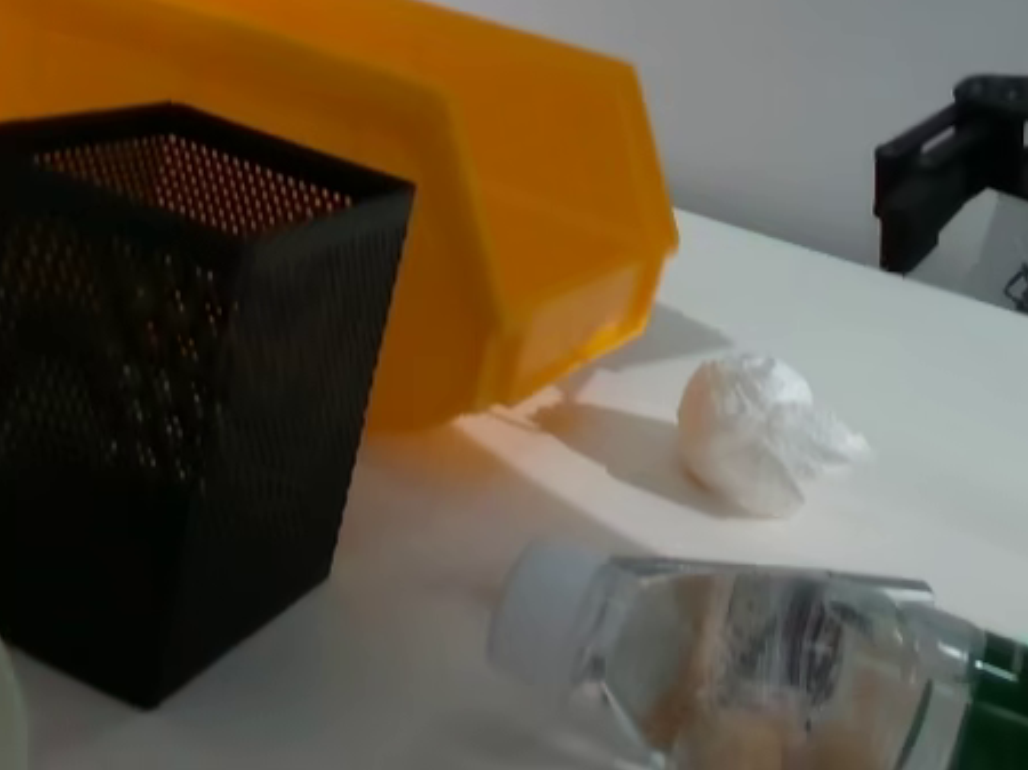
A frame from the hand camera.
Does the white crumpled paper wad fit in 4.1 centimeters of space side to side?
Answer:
nope
